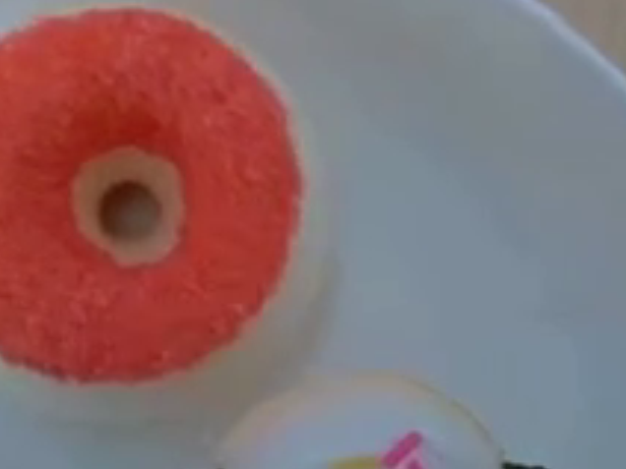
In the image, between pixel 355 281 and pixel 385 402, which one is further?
pixel 355 281

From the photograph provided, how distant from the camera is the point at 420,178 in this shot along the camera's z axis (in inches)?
4.75

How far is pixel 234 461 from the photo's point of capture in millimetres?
96

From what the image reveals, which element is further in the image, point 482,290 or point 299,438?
point 482,290

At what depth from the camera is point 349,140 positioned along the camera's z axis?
0.395ft

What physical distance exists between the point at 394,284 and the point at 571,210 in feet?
0.077

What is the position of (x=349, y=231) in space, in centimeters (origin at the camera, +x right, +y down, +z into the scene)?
(0.5, 0.0, 12.3)

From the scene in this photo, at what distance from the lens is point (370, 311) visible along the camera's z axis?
0.125 metres

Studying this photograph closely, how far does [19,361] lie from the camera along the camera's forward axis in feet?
0.338

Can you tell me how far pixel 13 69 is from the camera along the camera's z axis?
0.105m

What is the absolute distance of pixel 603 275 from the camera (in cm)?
11.7

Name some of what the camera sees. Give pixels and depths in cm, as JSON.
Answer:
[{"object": "tiny red donut", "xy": [101, 196], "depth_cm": 10.8}, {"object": "white plate", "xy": [609, 290], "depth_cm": 11.7}]

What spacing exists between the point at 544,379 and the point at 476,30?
0.144ft

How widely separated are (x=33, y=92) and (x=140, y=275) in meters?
0.023

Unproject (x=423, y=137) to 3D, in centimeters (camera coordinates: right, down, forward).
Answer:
(1.3, -1.2, 11.9)

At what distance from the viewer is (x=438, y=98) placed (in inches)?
4.65

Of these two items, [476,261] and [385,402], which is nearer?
[385,402]
